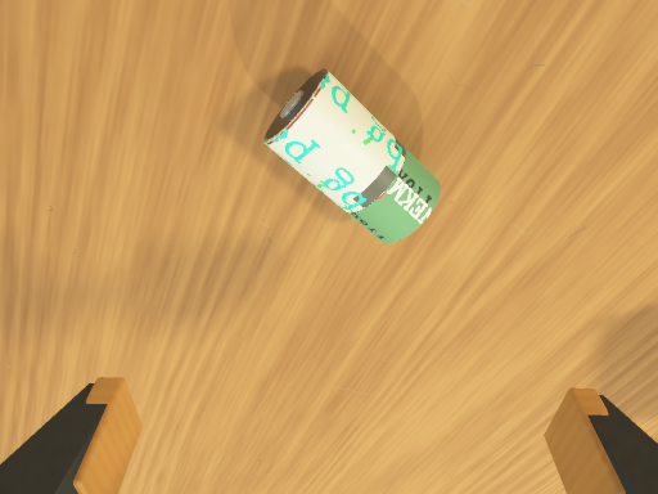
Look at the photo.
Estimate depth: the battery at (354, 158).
15.7 centimeters

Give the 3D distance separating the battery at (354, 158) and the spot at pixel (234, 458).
25.7 centimeters

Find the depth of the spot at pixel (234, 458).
32.6 centimeters

